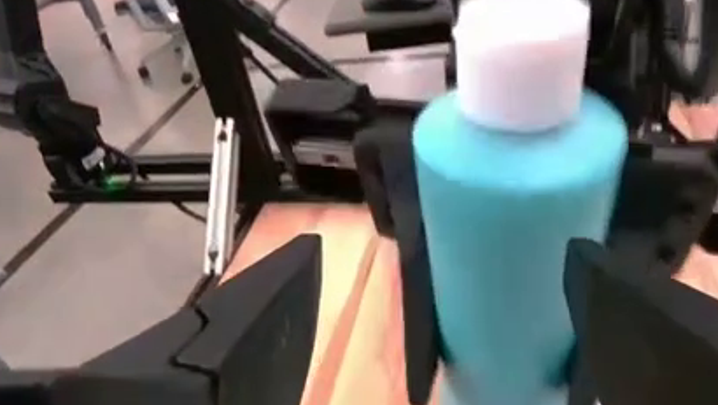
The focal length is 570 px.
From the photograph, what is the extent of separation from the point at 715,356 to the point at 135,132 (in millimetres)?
2834

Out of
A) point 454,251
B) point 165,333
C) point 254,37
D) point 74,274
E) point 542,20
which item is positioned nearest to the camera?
point 165,333

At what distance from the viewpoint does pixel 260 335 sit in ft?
0.240

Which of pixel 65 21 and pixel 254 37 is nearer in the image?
pixel 254 37

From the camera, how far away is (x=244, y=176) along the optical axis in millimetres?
602

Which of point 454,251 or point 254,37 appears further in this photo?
point 254,37

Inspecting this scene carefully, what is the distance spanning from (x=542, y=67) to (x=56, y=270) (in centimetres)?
212.2

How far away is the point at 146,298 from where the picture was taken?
1.757 metres

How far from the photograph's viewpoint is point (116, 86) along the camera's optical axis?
3176 mm

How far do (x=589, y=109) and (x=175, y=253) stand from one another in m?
1.914

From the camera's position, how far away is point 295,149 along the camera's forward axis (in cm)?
21.2

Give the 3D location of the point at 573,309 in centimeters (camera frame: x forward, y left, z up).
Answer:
(10.1, -3.8, -1.9)

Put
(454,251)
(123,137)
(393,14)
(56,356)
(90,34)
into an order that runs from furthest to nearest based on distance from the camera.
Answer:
(90,34), (123,137), (56,356), (393,14), (454,251)

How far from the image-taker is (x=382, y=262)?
1.713ft

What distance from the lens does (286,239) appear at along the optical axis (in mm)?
574

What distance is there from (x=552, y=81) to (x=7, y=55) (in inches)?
26.34

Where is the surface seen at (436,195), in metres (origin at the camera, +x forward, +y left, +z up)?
(0.129, -0.018, 0.002)

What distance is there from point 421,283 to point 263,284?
0.087m

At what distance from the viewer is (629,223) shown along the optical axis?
15.7 cm

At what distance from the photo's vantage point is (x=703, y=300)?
0.247 feet

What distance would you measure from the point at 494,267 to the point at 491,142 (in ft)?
0.096

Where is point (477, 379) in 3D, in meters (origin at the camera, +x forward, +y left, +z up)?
(0.161, -0.034, -0.050)

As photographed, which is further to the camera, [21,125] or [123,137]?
[123,137]
